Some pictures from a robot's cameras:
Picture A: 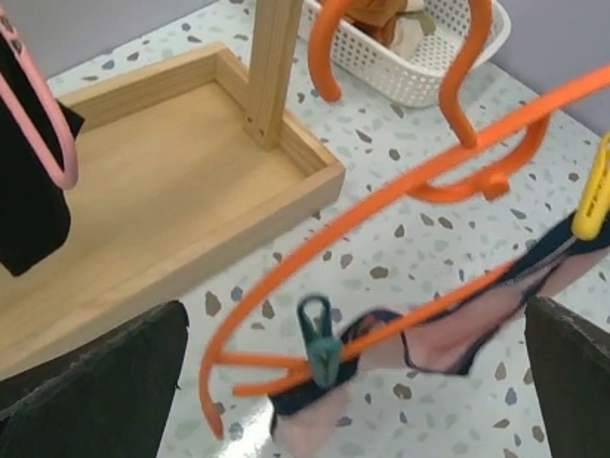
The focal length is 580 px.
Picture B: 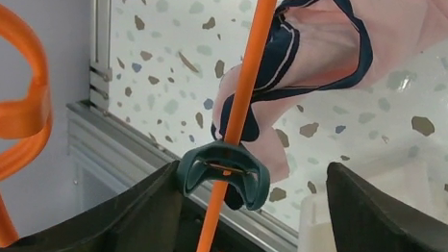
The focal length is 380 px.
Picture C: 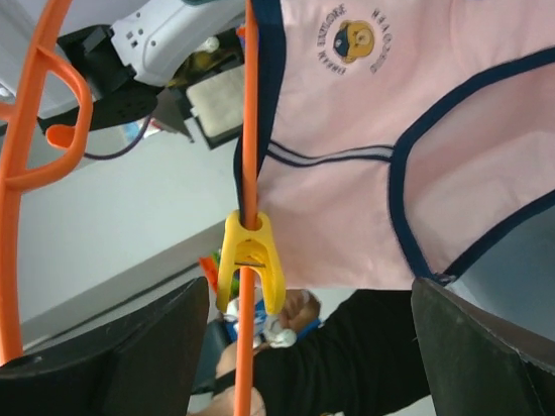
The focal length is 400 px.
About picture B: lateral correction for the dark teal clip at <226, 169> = left
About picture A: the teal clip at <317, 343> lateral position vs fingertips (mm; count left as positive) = +27
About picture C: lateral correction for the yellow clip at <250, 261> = left
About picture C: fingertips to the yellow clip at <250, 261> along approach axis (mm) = 20
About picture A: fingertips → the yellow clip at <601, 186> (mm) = 182
